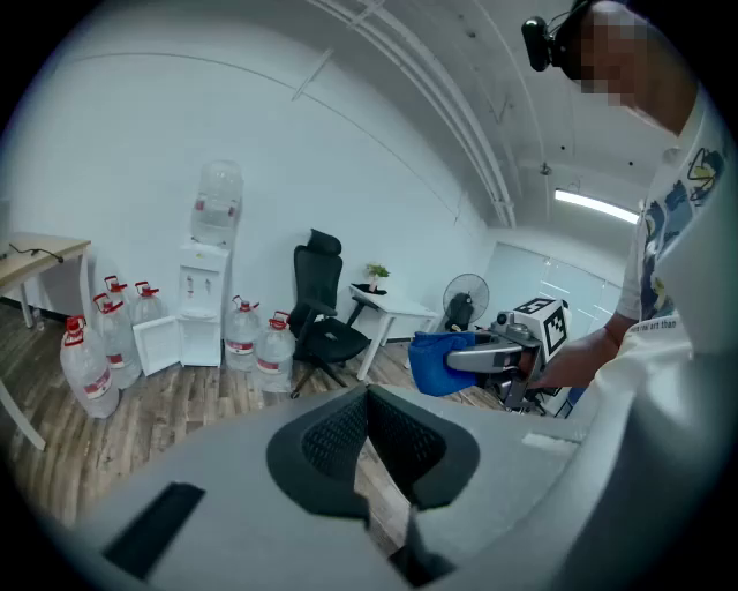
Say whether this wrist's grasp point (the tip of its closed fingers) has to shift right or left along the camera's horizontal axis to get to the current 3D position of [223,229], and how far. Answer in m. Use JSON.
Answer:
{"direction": "left", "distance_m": 0.929}

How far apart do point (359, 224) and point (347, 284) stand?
616 mm

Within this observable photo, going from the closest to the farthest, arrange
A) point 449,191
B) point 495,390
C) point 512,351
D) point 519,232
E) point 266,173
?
point 512,351
point 495,390
point 266,173
point 449,191
point 519,232

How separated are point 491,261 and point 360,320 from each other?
313.4 centimetres

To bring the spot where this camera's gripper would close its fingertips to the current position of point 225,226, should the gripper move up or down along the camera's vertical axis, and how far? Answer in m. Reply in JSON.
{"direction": "up", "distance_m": 0.491}

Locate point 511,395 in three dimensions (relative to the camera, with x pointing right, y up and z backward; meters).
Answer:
(0.199, -0.140, -0.184)

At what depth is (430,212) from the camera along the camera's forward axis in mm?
2075

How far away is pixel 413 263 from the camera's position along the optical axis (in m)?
2.23

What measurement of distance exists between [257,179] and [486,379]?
61.98 inches

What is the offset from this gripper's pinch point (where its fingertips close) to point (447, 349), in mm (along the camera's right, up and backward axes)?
(86, -11, -84)

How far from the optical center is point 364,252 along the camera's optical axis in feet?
5.78

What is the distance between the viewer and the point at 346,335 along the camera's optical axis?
1433mm

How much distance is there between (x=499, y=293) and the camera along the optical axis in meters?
3.07

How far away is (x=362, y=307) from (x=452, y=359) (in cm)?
138.0

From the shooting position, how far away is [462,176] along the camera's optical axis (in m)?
2.12

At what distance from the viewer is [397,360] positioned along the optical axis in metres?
2.23

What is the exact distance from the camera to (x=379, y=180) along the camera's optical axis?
1527 mm

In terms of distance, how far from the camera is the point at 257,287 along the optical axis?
51.17 inches

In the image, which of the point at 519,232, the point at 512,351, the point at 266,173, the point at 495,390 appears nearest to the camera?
the point at 512,351

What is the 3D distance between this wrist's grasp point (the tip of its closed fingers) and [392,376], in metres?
1.96

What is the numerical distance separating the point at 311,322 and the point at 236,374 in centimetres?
78.7

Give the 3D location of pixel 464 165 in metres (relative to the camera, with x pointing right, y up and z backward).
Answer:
(1.395, 1.920, -2.022)

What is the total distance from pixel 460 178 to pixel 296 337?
293.8 cm

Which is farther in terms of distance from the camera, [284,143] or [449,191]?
[449,191]

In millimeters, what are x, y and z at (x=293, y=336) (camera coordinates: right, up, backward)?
(-549, -295, -1186)

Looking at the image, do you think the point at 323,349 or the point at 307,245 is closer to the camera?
the point at 323,349

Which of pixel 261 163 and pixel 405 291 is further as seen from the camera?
pixel 405 291
